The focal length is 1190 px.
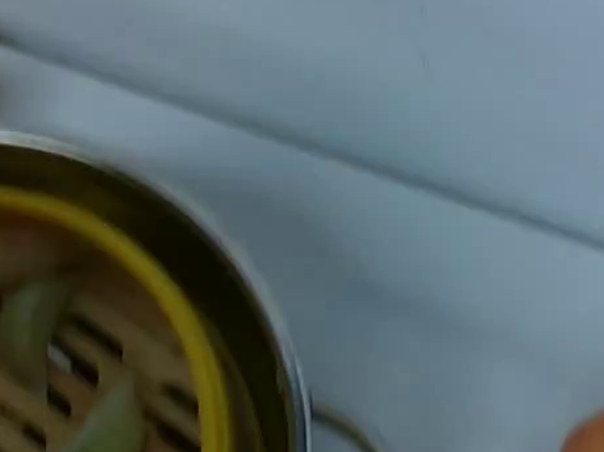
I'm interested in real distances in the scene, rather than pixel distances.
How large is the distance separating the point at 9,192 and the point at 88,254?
0.04 meters

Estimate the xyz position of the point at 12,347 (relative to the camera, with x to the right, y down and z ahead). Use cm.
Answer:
(-10.8, 4.6, 46.0)

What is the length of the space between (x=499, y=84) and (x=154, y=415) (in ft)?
0.57

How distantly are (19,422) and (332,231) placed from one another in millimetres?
145

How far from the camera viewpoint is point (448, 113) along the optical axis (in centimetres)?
44.9

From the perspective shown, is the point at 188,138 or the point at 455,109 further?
the point at 188,138

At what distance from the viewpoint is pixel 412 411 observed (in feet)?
1.51

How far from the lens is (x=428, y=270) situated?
48.5cm

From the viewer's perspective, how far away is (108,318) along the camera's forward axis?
46.1cm

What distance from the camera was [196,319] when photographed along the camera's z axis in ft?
1.31

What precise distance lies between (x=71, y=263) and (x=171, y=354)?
5.4 centimetres

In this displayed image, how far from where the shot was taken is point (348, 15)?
42.1cm

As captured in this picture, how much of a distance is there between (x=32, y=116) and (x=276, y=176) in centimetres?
11.3

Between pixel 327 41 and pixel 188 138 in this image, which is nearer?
pixel 327 41

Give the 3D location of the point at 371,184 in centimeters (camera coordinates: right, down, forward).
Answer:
(3.0, -1.8, 50.6)

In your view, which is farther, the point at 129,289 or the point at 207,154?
the point at 207,154

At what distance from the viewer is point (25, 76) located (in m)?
0.55

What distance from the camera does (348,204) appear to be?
1.653ft

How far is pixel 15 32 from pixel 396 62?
0.661ft

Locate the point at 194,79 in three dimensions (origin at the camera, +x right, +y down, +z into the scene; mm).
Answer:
(-45, -62, 517)

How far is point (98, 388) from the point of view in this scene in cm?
45.4
